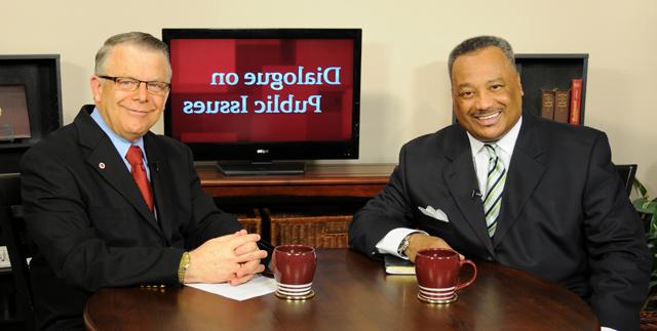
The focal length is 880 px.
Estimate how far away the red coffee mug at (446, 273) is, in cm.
198.1
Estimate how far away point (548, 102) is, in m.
4.28
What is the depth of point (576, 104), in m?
4.28
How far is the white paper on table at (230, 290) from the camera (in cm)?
210.4
